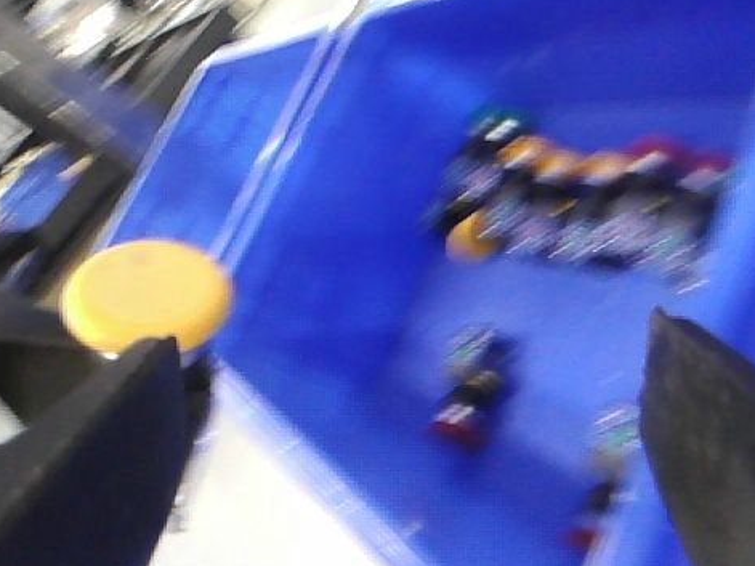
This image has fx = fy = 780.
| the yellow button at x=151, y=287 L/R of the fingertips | Left. |
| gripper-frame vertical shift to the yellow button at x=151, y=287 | 3 centimeters down. |
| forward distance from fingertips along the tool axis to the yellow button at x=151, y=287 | 8 centimeters. |
